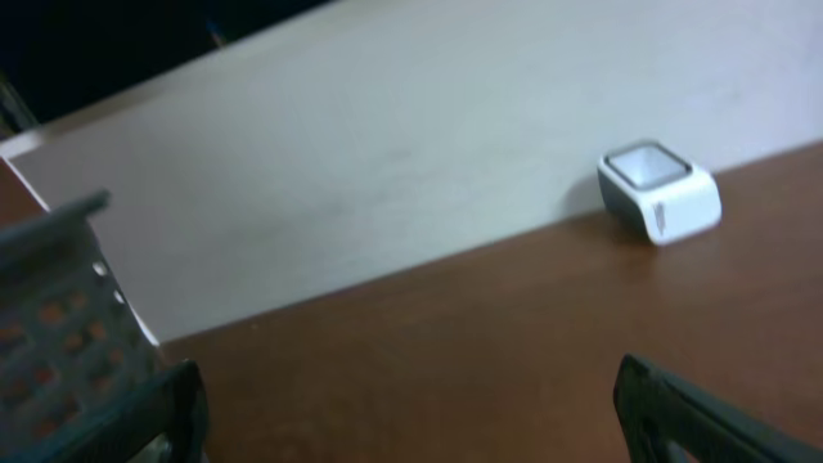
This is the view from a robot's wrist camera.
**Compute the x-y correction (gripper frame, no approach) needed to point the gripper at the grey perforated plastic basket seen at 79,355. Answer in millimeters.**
183 mm to the left, 88 mm down

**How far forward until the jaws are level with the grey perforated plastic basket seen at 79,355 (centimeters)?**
~10.3 cm

